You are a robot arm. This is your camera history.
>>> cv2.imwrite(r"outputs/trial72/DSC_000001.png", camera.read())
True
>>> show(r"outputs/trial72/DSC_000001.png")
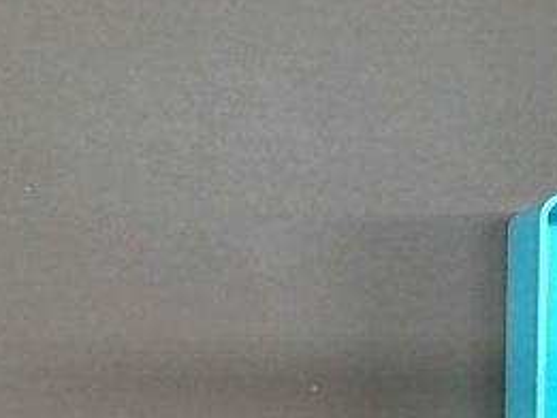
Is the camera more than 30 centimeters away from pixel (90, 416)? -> yes
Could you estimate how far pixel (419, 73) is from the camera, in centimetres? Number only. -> 57.5
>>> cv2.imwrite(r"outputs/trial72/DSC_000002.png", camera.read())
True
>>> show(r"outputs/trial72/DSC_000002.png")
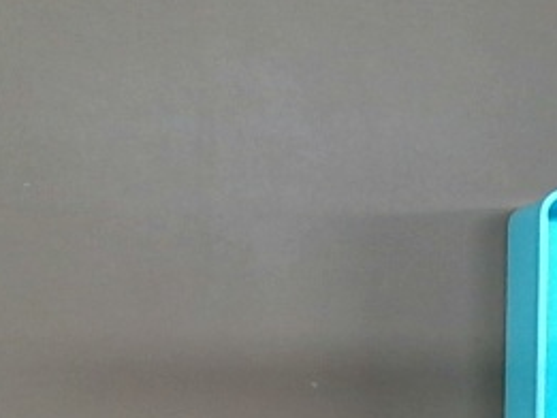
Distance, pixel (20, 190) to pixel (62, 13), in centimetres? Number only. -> 12.4
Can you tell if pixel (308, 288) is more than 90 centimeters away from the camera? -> no
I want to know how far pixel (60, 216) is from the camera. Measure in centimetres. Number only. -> 57.1
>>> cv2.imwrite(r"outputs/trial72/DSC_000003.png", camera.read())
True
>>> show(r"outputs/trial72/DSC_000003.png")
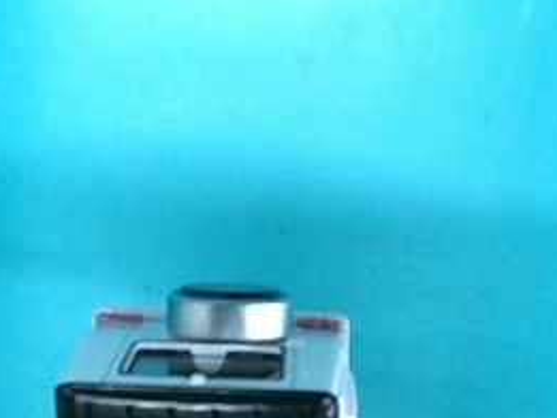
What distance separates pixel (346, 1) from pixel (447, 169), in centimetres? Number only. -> 5.3
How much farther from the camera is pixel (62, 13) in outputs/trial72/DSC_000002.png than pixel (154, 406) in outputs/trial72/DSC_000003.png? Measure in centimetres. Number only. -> 45.8
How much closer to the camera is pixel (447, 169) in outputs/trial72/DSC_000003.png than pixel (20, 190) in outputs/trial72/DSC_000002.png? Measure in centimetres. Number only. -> 33.9
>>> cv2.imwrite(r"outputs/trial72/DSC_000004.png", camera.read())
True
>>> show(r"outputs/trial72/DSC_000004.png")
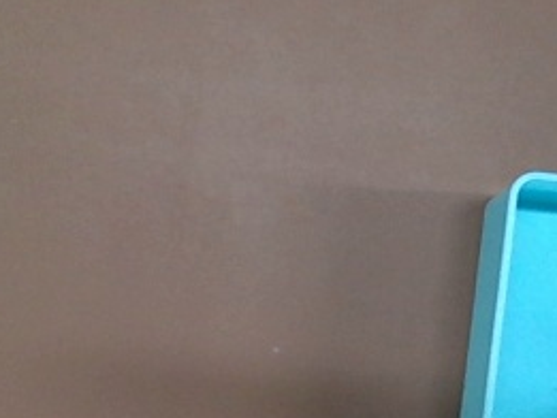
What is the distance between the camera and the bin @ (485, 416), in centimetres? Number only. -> 46.6
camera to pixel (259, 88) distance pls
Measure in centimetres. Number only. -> 57.7
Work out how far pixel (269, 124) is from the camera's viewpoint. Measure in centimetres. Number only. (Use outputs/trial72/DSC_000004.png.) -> 57.6
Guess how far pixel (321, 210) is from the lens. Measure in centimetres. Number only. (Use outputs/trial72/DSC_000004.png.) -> 57.4
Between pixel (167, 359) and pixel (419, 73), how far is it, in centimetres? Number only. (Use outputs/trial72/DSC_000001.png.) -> 26.2
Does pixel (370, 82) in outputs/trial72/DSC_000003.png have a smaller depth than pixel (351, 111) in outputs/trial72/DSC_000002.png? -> yes
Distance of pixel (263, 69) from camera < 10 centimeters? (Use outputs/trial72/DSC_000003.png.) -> no
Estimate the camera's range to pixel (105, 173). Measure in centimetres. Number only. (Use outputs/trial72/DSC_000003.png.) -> 22.5
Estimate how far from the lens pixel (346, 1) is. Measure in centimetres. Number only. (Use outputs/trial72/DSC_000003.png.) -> 22.3
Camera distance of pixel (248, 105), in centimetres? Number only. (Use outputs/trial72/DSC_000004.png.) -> 57.7
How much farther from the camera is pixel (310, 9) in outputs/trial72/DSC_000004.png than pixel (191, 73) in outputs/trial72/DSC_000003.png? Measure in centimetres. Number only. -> 35.5
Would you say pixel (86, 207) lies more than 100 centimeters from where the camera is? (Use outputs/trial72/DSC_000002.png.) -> no
